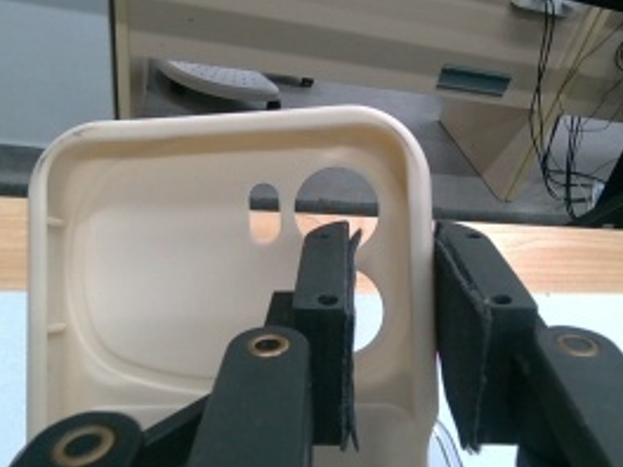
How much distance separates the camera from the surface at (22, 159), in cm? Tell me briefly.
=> The surface at (22, 159) appears at a camera distance of 126.7 centimeters.
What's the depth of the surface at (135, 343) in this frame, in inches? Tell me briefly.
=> In camera coordinates, the surface at (135, 343) has a depth of 4.4 inches.
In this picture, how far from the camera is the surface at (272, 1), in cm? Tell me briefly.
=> The surface at (272, 1) is at a depth of 118.1 centimeters.
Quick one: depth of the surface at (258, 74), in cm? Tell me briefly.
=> Seen from the camera, the surface at (258, 74) lies at a depth of 180.8 centimeters.
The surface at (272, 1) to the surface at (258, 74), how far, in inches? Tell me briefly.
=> A string stretched from the surface at (272, 1) to the surface at (258, 74) would measure 25.0 inches.
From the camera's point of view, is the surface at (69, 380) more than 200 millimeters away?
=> no
